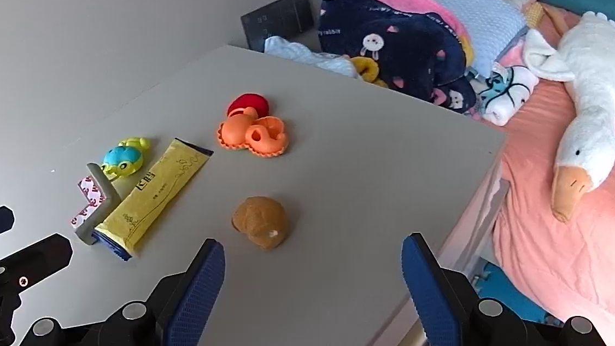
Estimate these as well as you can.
In this image, is the brown plush toy at pixel (259,216) narrower than 7 cm? Yes or no? -> yes
How much distance separates the camera from the brown plush toy at pixel (259,216)? Use a full sentence. -> The distance between the lens and the brown plush toy at pixel (259,216) is 24.0 cm.
How far is it from the brown plush toy at pixel (259,216) over to the white goose plush at pixel (593,63)? Use a full sentence. -> Measured in 3D, the distance from the brown plush toy at pixel (259,216) to the white goose plush at pixel (593,63) is 91.8 cm.
